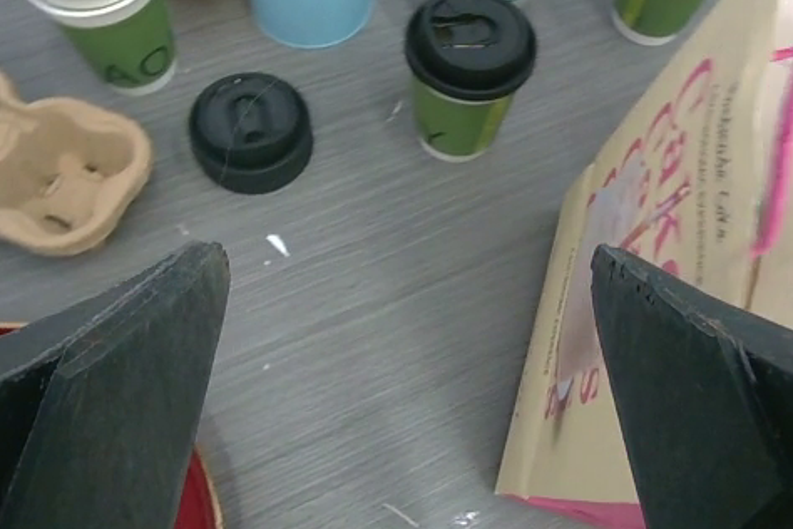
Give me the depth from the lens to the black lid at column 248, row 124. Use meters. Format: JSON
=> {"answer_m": 0.472}
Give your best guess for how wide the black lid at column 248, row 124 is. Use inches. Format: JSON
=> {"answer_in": 3.4}
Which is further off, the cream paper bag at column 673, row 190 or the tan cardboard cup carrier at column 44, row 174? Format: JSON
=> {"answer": "tan cardboard cup carrier"}
